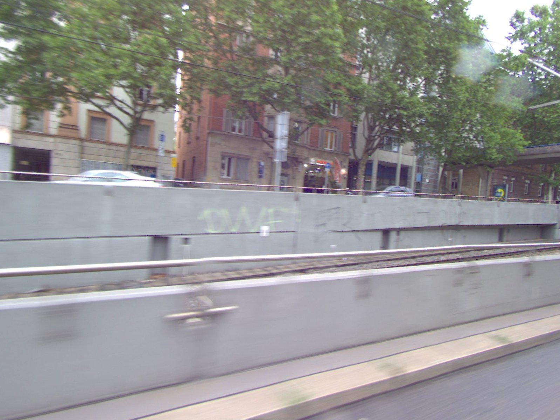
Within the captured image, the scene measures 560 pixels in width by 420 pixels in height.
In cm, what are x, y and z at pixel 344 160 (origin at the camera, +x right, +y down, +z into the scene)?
(670, -498, 3649)

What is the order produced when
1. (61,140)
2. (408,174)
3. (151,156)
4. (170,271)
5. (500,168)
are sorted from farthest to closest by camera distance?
1. (500,168)
2. (408,174)
3. (151,156)
4. (61,140)
5. (170,271)

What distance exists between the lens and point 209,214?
448 inches

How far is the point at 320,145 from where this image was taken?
3482 centimetres

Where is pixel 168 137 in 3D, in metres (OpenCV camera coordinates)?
(-9.21, -5.80, 28.07)

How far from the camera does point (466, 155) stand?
115 ft

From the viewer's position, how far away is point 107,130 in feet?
85.0

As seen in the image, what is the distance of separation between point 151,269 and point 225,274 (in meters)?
2.34

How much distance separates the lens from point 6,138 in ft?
74.1

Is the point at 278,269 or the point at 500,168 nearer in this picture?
the point at 278,269

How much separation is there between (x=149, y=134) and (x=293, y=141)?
11.6m

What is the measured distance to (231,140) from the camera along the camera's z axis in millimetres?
30425

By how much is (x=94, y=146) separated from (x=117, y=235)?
18807 millimetres

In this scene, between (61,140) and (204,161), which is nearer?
(61,140)

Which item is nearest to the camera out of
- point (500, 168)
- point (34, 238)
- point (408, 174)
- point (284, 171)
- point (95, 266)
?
point (34, 238)

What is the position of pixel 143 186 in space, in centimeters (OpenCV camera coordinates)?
(-413, -68, 1020)

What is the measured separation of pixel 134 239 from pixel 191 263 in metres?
1.97

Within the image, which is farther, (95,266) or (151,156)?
(151,156)

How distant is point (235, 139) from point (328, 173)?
11.0m

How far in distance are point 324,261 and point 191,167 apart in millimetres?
24722

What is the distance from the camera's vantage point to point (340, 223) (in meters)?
14.5

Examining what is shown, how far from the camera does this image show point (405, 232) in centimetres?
1677

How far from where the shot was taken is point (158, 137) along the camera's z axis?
873 inches
